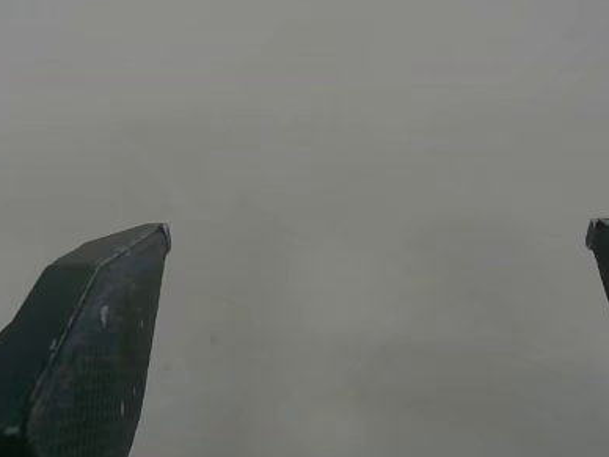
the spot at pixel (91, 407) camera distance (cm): 6.8
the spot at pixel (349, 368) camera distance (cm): 12.5
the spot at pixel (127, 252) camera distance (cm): 8.2
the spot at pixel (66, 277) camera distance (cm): 7.1
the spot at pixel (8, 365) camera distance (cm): 6.1
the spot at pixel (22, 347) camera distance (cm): 6.2
